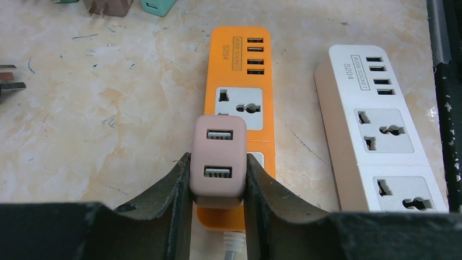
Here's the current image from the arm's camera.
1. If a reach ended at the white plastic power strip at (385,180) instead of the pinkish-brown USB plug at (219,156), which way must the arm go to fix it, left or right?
left
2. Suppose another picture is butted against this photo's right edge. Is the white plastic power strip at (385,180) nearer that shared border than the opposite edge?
yes
